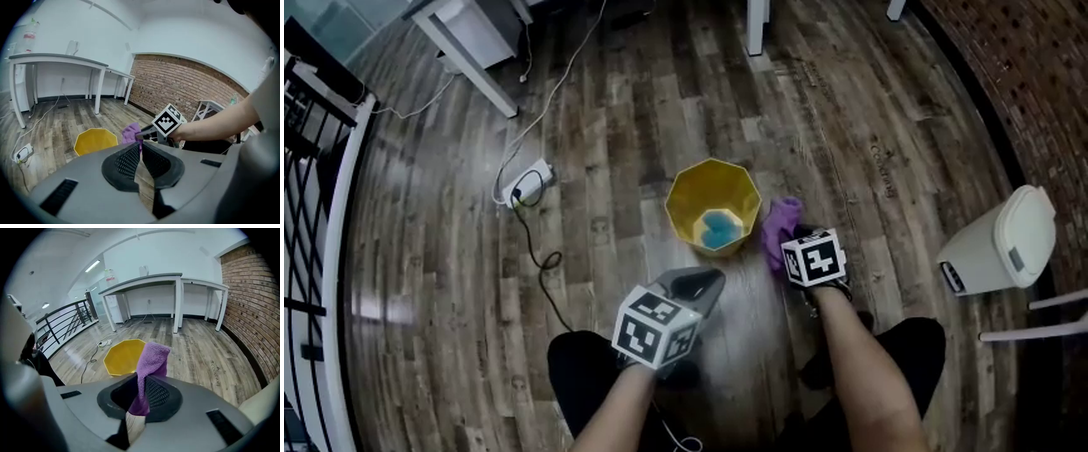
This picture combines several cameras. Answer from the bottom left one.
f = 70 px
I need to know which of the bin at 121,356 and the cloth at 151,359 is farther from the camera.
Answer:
the bin
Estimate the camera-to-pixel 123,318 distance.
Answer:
1.59 meters
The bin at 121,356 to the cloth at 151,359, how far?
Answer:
0.33 meters
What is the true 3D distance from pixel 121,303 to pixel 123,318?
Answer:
0.38 meters
